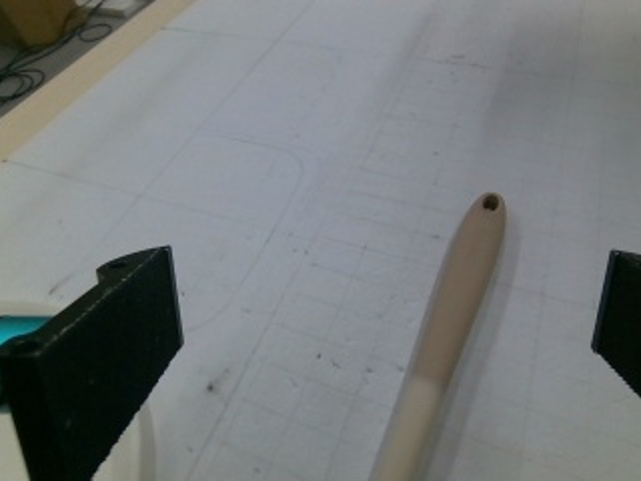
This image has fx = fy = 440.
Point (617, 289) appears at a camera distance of 74 millimetres.
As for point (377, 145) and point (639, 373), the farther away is point (377, 145).
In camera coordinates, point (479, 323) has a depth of 210 millimetres.
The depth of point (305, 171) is 291 millimetres.
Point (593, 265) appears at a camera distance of 221 millimetres.
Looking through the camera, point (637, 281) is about 69 millimetres away.
